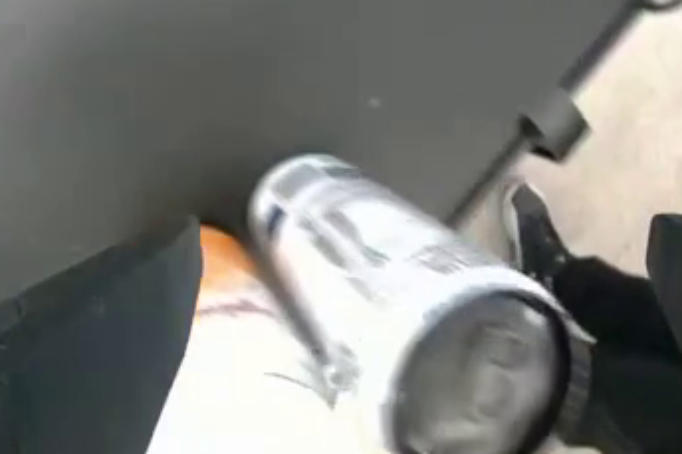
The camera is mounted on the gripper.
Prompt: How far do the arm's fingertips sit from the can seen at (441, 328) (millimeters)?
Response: About 47 millimetres

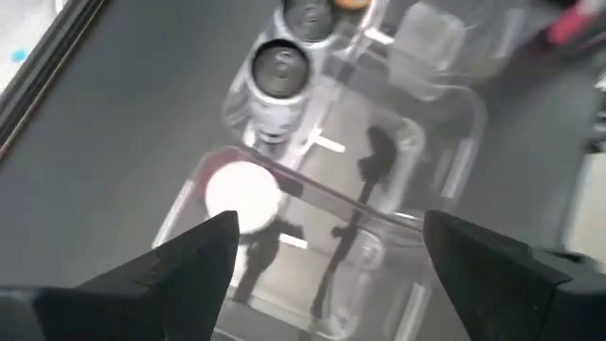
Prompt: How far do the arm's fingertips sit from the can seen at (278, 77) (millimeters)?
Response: About 180 millimetres

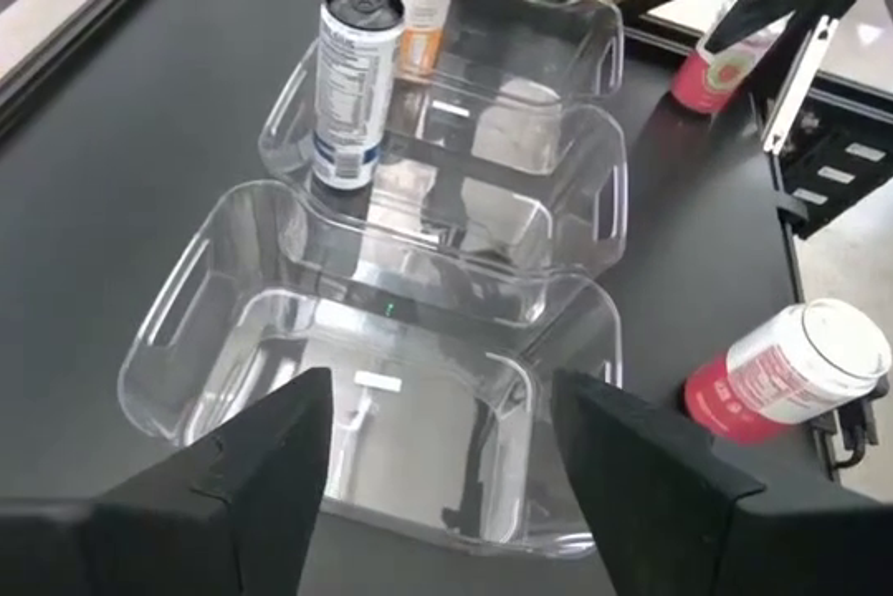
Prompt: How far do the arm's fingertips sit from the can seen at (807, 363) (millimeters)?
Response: About 315 millimetres

